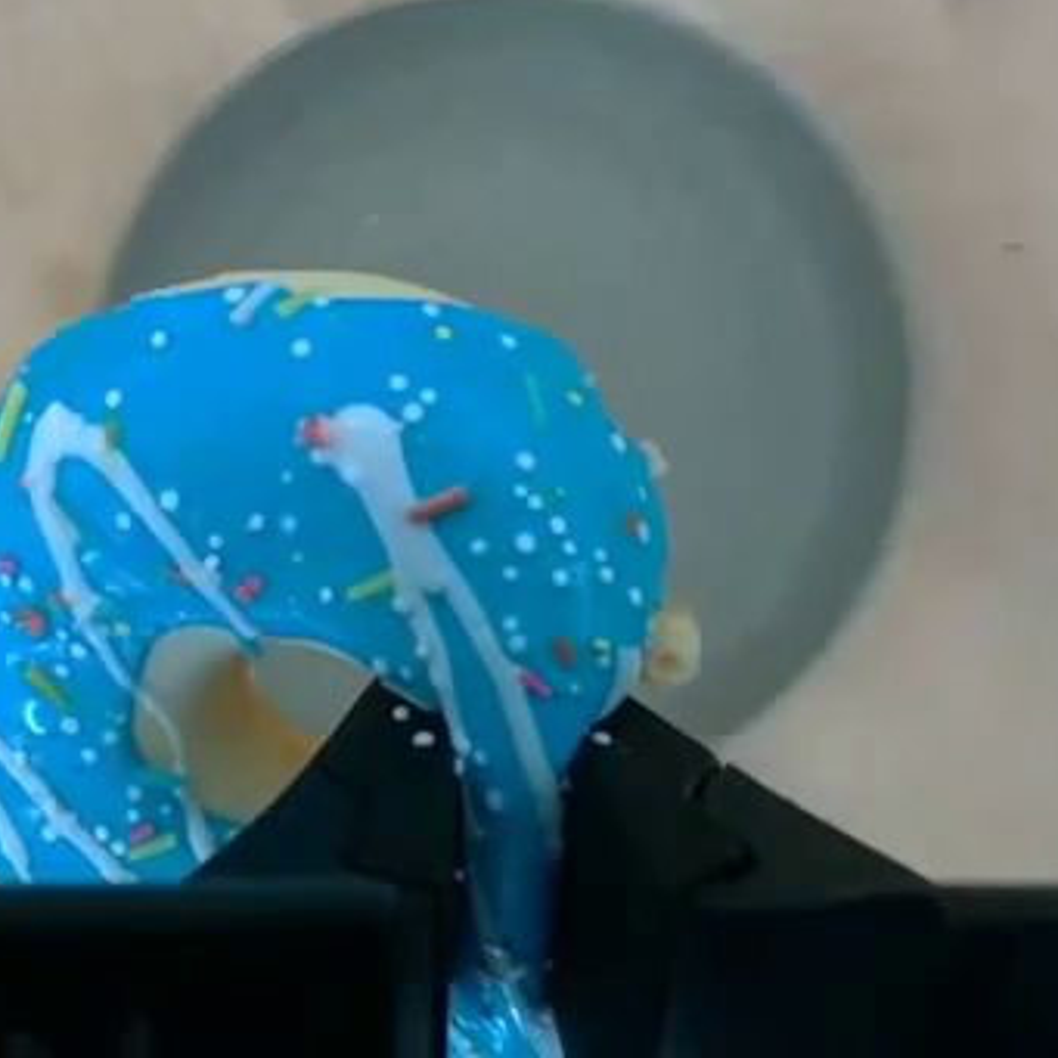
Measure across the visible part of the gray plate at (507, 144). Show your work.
True span ≈ 19.2 cm
Edges: (271, 61), (888, 522)
Span in the image = √((888 - 271)² + (522 - 61)²) = 770 px
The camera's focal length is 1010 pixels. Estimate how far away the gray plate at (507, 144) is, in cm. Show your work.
Depth = focal length × true span / span in the image = 1010 × 19.2 / 770 = 25.2 cm
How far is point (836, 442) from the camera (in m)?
0.242
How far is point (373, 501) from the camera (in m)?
0.081
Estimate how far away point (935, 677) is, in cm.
26.2
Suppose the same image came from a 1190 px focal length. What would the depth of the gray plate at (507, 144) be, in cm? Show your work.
Depth = focal length × true span / span in the image = 1190 × 19.2 / 770 = 29.7 cm
